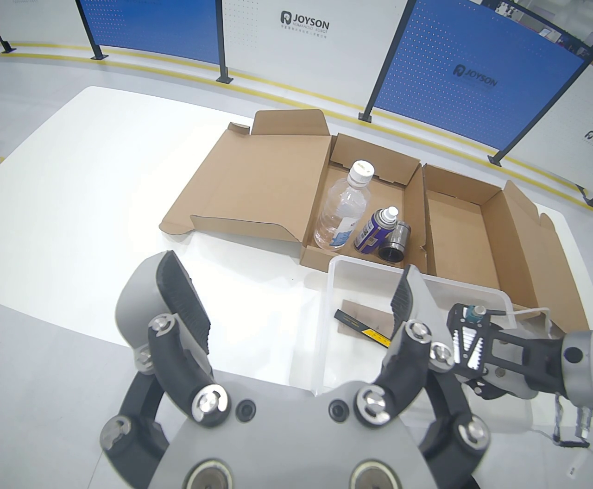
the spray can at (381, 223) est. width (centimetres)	4
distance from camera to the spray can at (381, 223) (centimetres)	37
